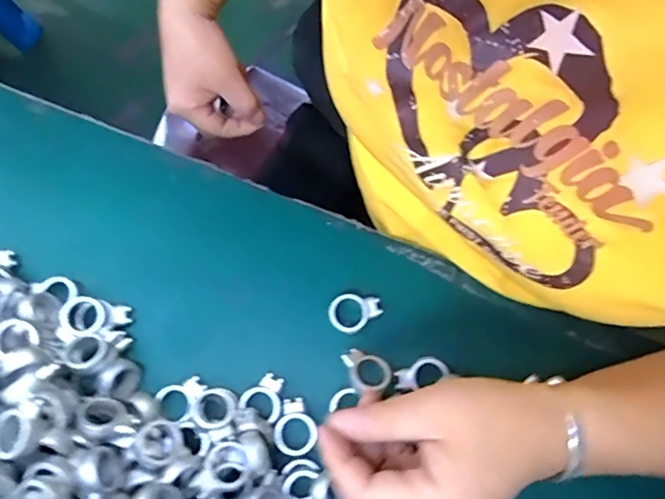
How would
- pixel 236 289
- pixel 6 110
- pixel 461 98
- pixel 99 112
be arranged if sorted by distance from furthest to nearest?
pixel 99 112, pixel 6 110, pixel 236 289, pixel 461 98

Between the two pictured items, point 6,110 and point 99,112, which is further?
point 99,112

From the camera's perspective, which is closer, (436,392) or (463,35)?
(463,35)

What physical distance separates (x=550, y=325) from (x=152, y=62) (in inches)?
44.27

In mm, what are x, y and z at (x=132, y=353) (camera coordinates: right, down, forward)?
(-135, 70, 342)

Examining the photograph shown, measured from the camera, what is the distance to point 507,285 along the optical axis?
0.330m

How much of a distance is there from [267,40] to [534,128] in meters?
1.057

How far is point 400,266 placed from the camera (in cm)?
35.7

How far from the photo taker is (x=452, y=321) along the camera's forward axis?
1.133 feet

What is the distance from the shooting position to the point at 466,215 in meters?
0.268

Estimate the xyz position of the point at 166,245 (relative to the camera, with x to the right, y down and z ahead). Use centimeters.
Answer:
(-12.0, -0.3, 36.8)

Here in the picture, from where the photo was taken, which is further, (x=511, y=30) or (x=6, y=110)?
(x=6, y=110)

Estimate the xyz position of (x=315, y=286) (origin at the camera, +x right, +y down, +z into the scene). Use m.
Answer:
(-0.012, 0.026, 0.353)

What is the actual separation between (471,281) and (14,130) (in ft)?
1.195

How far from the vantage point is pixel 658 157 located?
186 mm

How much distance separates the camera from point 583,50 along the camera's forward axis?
186 millimetres

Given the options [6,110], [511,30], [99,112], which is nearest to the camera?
[511,30]

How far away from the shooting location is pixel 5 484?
0.895ft

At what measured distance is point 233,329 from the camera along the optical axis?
348 mm

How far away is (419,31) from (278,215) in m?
0.177

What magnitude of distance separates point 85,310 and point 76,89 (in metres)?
0.992

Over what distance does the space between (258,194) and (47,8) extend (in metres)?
1.087

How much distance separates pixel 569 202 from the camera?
0.225 m
